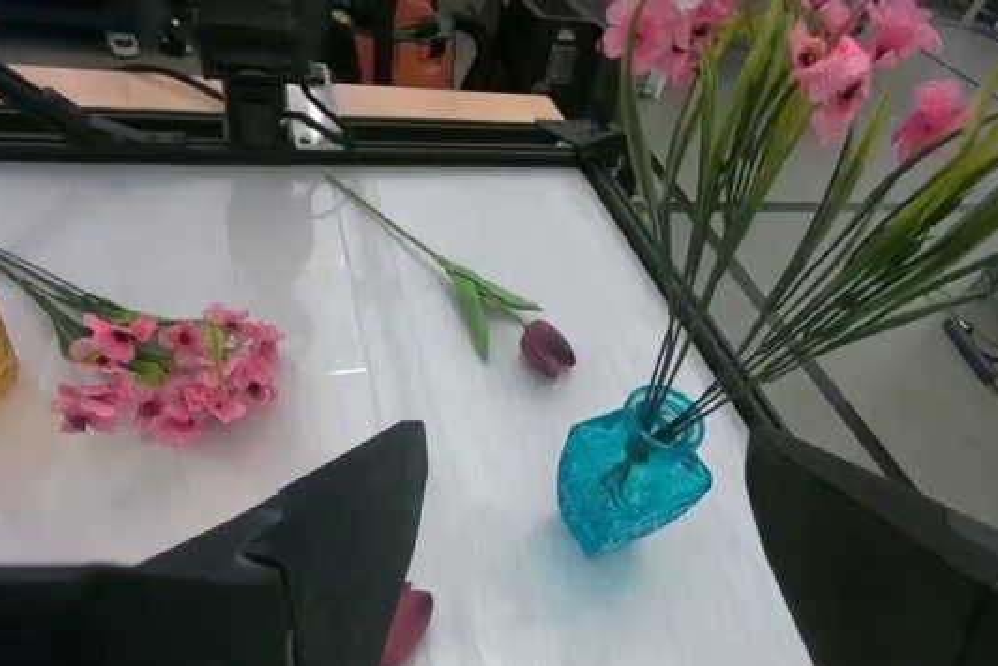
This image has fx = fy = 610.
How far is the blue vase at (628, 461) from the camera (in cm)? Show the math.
Real size ≈ 7.4 cm
Endpoints: (602, 416), (664, 523)
Size in the image = √((664 - 602)² + (523 - 416)²) = 124 px
Distance = focal length × real size / size in the image = 610 × 7.4 / 124 = 36.4 cm
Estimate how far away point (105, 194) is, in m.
0.53
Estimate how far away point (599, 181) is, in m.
0.71
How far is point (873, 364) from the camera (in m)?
1.99
